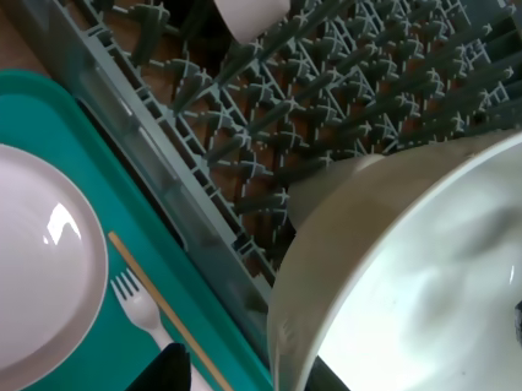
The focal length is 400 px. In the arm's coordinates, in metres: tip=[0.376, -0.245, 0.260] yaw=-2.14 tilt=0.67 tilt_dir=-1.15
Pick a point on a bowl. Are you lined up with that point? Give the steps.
Bowl: pixel (460, 270)
Where the gripper would land if lowered vertically: (113, 287)
Gap right in the picture ≈ 0.085 m
Gap up in the picture ≈ 0.023 m
Picture right, in the arm's axes = (cos(yaw), sin(yaw)) = (cos(-2.14), sin(-2.14)) = (-0.539, -0.842)
Picture up, in the arm's axes = (-sin(yaw), cos(yaw)) = (0.842, -0.539)
Move = gap right · picture right + gap up · picture up = 0.085 · (-0.539, -0.842) + 0.023 · (0.842, -0.539) = (-0.026, -0.084) m
Goal = tip + move = (0.376, -0.245) + (-0.026, -0.084) = (0.350, -0.329) m
Length of the move = √((-0.026)² + (-0.084)²) = 0.088 m
Lined up (within 0.02 m)? 0.088 ≥ 0.02, so no
